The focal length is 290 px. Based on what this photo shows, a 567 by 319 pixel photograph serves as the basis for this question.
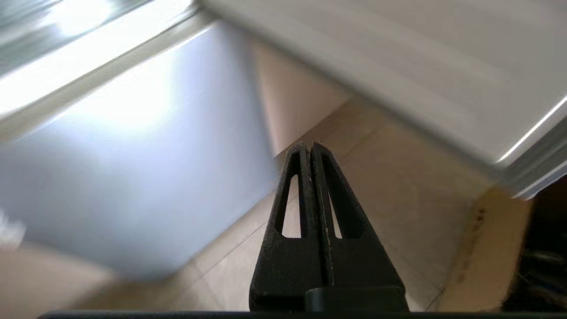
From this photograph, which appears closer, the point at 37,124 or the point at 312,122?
the point at 37,124

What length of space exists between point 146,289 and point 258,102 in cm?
81.3

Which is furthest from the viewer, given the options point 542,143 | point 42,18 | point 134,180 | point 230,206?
point 230,206

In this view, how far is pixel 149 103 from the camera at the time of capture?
0.567 m

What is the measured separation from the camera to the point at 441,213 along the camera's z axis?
108.5 cm

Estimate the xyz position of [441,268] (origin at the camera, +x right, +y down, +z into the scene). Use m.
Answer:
(0.539, 0.384, 0.993)

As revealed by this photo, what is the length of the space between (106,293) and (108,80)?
84.6 centimetres

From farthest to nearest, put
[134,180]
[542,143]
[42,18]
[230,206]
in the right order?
[230,206]
[134,180]
[42,18]
[542,143]

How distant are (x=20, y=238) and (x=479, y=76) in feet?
2.604

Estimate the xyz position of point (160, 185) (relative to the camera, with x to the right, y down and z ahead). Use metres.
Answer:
(-0.312, 0.072, 0.722)

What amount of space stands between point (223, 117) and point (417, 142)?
0.879 metres

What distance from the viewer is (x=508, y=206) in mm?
825

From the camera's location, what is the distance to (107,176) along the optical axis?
23.76 inches

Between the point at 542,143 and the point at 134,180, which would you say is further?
the point at 134,180

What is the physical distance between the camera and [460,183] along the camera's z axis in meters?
1.136

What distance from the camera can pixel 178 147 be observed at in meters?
0.684

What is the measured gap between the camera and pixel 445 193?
1123 millimetres

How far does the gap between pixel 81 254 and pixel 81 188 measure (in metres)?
0.221

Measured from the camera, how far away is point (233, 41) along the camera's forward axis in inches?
23.84

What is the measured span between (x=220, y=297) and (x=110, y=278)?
369mm

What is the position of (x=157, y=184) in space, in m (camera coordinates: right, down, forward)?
(-0.314, 0.066, 0.710)

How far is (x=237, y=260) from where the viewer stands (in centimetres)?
107.2
